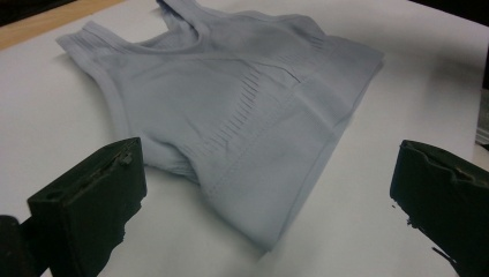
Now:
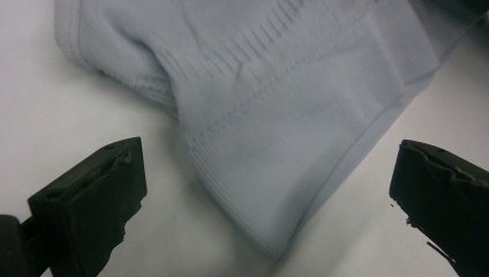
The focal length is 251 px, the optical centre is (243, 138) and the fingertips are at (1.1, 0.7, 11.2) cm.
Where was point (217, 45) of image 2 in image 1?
[211, 134]
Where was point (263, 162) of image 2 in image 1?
[253, 195]
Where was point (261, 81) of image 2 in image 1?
[241, 148]
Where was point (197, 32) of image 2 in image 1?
[198, 129]
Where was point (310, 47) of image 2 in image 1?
[265, 121]
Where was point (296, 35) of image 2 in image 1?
[256, 116]
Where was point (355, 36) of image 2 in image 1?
[291, 107]
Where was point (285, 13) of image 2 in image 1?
[246, 104]
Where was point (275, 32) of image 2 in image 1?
[242, 117]
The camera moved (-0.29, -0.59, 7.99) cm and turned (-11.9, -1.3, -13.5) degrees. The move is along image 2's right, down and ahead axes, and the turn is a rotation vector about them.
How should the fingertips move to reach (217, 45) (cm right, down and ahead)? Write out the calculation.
Match in image 1: (211, 134)
Lens distortion: small
With the camera's turn undone = (211, 134) rotated by (11.9, 1.3, 13.5) degrees = (224, 74)
Parallax in y = 74 - 45 = 29 px
Pixels from centre = 74 - 138 = -64 px
Depth = (focal length · move down - pixels from centre · move ahead) / parallax = (251 · (-0.59) - (-64) · 7.99) / 29 = (-148.09 - (-511.36)) / 29 = 363.27 / 29 = 12.5 cm
Right of the camera = (x - centre x) · depth / focal length = (217 - 243) · 12.5 / 251 = -1.3 cm
Down from the camera = (y - centre y) · depth / focal length = (45 - 138) · 12.5 / 251 = -4.6 cm
From the fingertips = (right, down, depth) - fingertips = (-1.3, -4.6, 12.5) - (1.1, 0.7, 11.2) = (-2.4, -5.3, 1.3) cm
Between the fingers? no
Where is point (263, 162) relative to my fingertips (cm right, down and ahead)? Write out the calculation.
Match in image 1: (253, 195)
Lens distortion: small
With the camera's turn undone = (253, 195) rotated by (11.9, 1.3, 13.5) degrees = (251, 144)
Parallax in y = 144 - 162 = -18 px
Pixels from centre = 144 - 138 = 6 px
Depth = (focal length · move down - pixels from centre · move ahead) / parallax = (251 · (-0.59) - 6 · 7.99) / (-18) = (-148.09 - 47.94) / (-18) = -196.03 / (-18) = 10.9 cm
Right of the camera = (x - centre x) · depth / focal length = (263 - 243) · 10.9 / 251 = 0.9 cm
Down from the camera = (y - centre y) · depth / focal length = (162 - 138) · 10.9 / 251 = 1.0 cm
From the fingertips = (right, down, depth) - fingertips = (0.9, 1.0, 10.9) - (1.1, 0.7, 11.2) = (-0.2, 0.3, -0.3) cm
Between the fingers? yes
